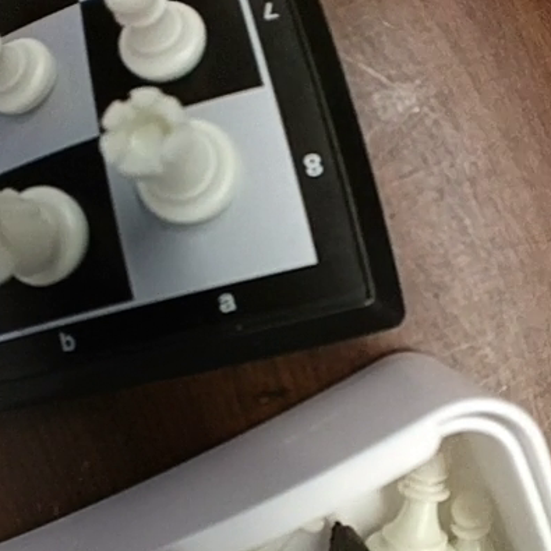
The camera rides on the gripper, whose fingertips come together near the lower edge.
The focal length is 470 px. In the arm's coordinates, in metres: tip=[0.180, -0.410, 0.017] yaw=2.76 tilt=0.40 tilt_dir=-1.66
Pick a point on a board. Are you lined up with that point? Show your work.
Board: pixel (290, 269)
Where the gripper would land: (260, 547)
Error right in the picture ≈ 0.006 m
Error up in the picture ≈ 0.060 m
Picture right, in the arm's axes = (cos(yaw), sin(yaw)) = (cos(2.76), sin(2.76)) = (-0.928, 0.372)
Picture up, in the arm's axes = (-sin(yaw), cos(yaw)) = (-0.372, -0.928)
Move = error right * picture right + error up * picture up = 0.006 * (-0.928, 0.372) + 0.060 * (-0.372, -0.928) = (-0.028, -0.053) m
New position = tip + move = (0.180, -0.410) + (-0.028, -0.053) = (0.152, -0.463) m
Length of the move = sqrt((-0.028)^2 + (-0.053)^2) = 0.060 m
Lined up (within 0.02 m)? 0.060 >= 0.02, so no
